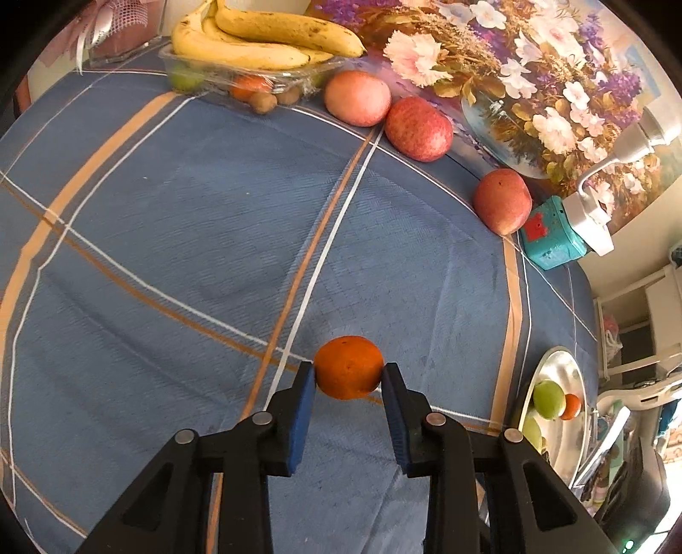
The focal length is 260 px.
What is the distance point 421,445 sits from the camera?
2.66 inches

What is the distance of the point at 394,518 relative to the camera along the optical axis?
14.0 centimetres

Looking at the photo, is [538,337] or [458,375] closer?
[458,375]

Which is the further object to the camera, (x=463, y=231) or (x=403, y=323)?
(x=463, y=231)

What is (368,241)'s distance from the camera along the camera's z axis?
0.198 meters

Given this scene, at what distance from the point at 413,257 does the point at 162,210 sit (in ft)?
0.651

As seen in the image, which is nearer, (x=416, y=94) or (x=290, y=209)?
(x=290, y=209)

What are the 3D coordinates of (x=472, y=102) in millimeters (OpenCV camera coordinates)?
(157, -243, 227)

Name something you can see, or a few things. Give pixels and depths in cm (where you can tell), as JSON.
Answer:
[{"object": "small orange", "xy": [348, 367], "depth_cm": 11.7}, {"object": "clear tray", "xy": [251, 73]}]

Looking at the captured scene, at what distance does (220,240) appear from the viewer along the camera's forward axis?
0.510ft

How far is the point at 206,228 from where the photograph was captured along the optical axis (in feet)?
0.504

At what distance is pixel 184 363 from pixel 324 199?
154 mm

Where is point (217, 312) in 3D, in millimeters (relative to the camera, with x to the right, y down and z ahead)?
(-76, 8, 143)

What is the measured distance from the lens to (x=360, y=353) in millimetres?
121

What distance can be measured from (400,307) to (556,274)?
1.170 ft

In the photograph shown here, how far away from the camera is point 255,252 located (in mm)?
163

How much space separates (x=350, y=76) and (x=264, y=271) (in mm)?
218

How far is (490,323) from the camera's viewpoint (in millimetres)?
223
